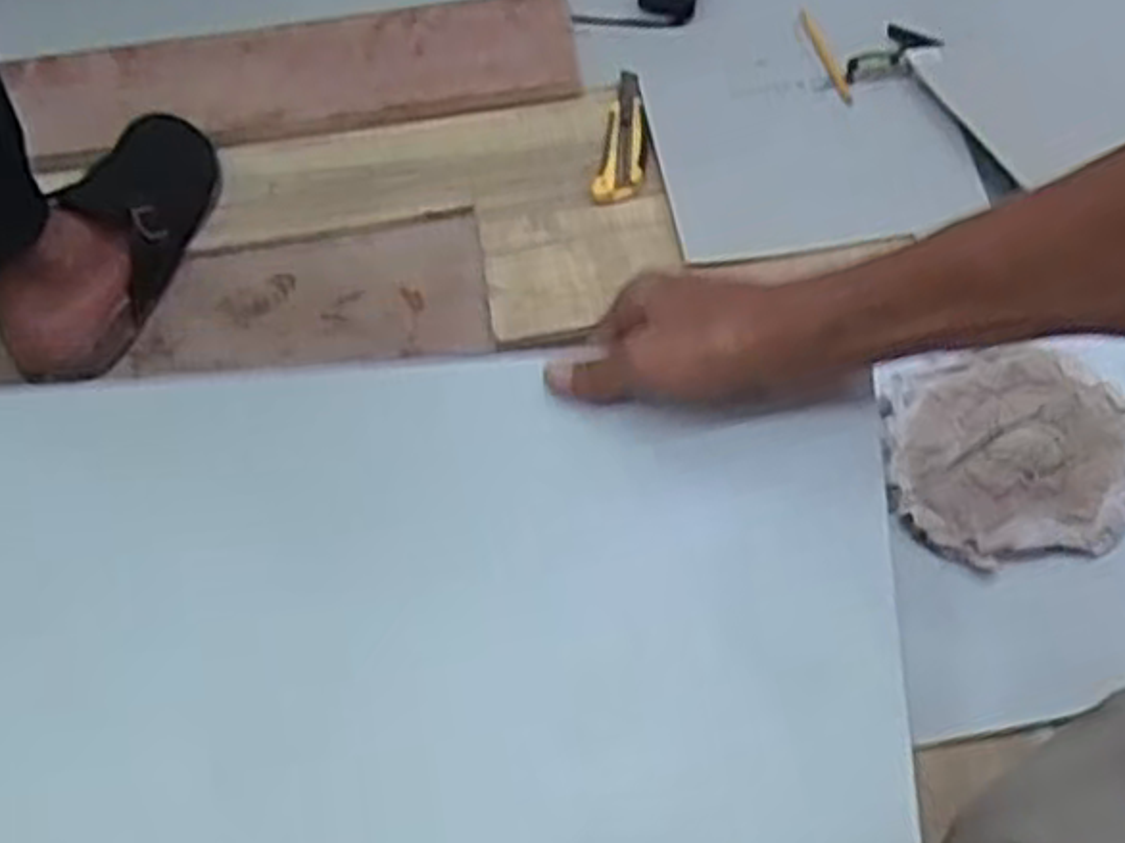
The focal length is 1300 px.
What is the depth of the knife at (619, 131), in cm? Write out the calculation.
Edges: (634, 73), (603, 205)
True size across the line of sight ≈ 11.5 cm
Size in the image = √((634 - 603)² + (205 - 73)²) = 136 px
Depth = focal length × true size / size in the image = 1300 × 11.5 / 136 = 109.9 cm
